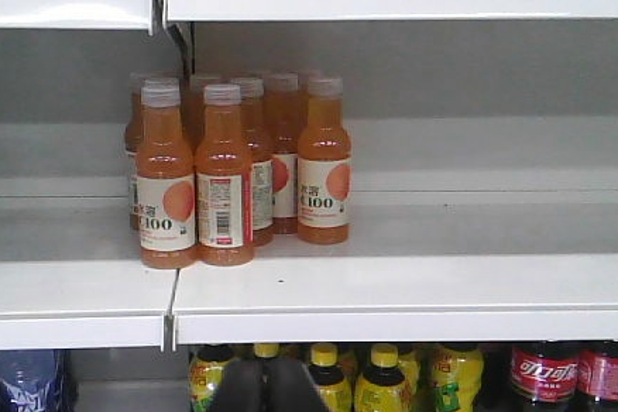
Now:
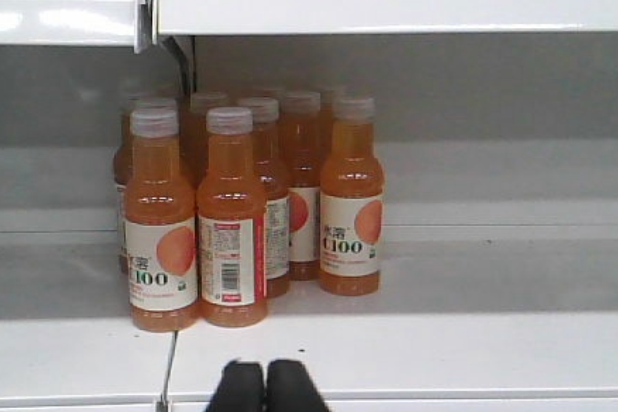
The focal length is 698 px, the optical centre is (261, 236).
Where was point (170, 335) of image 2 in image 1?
[173, 271]
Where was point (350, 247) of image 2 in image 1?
[323, 203]
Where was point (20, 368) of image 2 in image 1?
[53, 293]
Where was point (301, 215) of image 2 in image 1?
[282, 177]
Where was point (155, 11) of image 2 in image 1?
[165, 4]
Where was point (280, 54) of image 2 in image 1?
[265, 43]
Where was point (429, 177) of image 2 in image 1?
[394, 149]
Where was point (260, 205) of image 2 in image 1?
[247, 164]
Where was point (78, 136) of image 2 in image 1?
[93, 113]
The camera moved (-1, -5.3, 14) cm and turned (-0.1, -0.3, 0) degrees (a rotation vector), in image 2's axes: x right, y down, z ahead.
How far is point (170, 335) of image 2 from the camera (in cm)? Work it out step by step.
Match in image 1: (173, 271)
Lens distortion: small
Corrected for the turn = (173, 271) rotated by (0.1, 0.3, 0) degrees = (177, 270)
Disparity in y = 270 - 335 = -65 px
Pixels from centre = 270 - 236 = 34 px
Depth = (focal length × move down - pixels from centre × move ahead) / disparity = (698 × (-5.3) - 34 × 14) / (-65) = (-3699.4 - 476) / (-65) = -4175.4 / (-65) = 64.2 cm
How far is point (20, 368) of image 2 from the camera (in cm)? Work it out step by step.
Match in image 1: (53, 293)
Lens distortion: small
Corrected for the turn = (53, 293) rotated by (0.1, 0.3, 0) degrees = (57, 292)
Disparity in y = 292 - 368 = -76 px
Pixels from centre = 292 - 236 = 56 px
Depth = (focal length × move down - pixels from centre × move ahead) / disparity = (698 × (-5.3) - 56 × 14) / (-76) = (-3699.4 - 784) / (-76) = -4483.4 / (-76) = 59.0 cm
